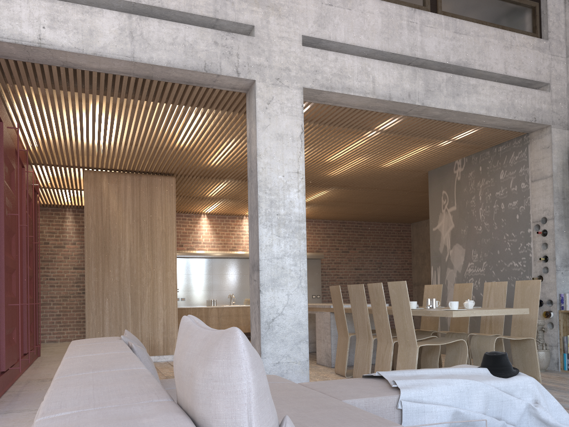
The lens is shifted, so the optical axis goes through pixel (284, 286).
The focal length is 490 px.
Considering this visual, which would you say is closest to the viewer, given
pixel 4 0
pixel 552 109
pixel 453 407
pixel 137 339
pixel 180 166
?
pixel 453 407

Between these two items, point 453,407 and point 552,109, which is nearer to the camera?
point 453,407

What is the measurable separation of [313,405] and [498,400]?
1.37m

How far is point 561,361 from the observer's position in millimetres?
6379

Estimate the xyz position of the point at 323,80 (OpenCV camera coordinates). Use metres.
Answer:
(0.41, -2.21, 5.23)

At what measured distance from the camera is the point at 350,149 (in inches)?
291

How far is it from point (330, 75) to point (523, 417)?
3.89 m

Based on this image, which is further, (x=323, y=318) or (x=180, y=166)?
(x=180, y=166)

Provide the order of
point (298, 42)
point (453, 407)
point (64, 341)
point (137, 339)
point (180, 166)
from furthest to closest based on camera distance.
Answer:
point (64, 341) → point (180, 166) → point (298, 42) → point (137, 339) → point (453, 407)

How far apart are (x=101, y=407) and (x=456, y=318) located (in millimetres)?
6093

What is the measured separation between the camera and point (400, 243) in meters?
15.0

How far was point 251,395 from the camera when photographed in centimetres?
92

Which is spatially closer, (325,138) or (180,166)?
(325,138)

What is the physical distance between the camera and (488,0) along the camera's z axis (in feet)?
20.5

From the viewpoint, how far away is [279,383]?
335 cm

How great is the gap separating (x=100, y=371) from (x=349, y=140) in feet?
19.6

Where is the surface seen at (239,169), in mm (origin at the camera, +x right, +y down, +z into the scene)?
(-770, -2014, 8383)

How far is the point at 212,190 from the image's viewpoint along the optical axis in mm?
9921

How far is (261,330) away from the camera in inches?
192

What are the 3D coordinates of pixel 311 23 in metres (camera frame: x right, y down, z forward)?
(0.29, -2.81, 5.19)

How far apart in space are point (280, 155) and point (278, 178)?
0.23 meters

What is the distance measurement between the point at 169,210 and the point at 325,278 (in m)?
6.45

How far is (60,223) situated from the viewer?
37.5 feet
